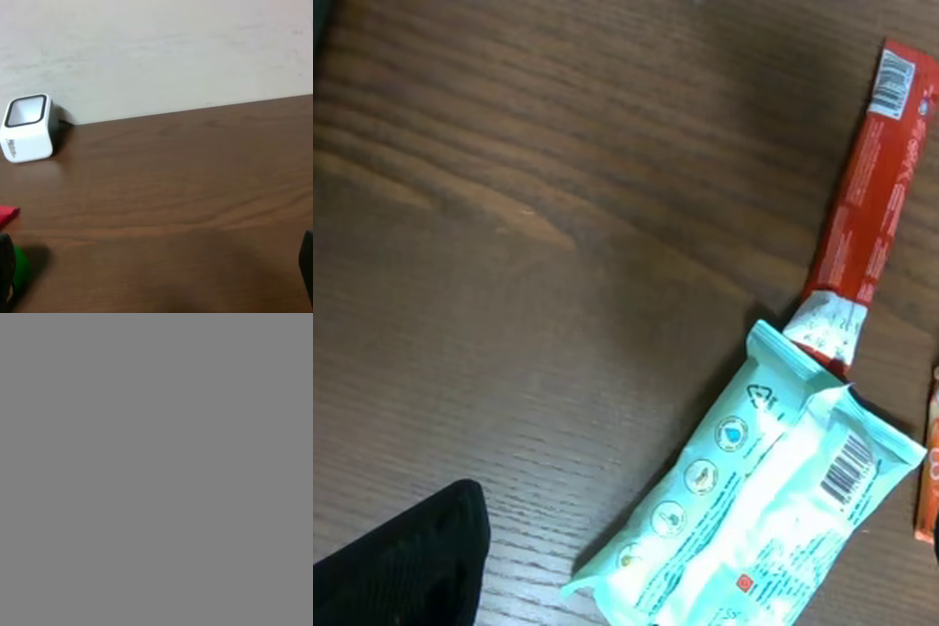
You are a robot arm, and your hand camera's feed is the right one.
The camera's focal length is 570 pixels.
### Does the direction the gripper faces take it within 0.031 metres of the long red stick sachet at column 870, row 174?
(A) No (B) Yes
(A)

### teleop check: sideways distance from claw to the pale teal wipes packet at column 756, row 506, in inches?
0.7 inches right

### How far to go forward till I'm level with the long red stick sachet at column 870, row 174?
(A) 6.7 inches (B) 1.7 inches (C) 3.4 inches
(A)

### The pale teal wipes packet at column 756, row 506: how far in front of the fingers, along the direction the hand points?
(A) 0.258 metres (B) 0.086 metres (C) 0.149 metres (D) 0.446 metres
(B)

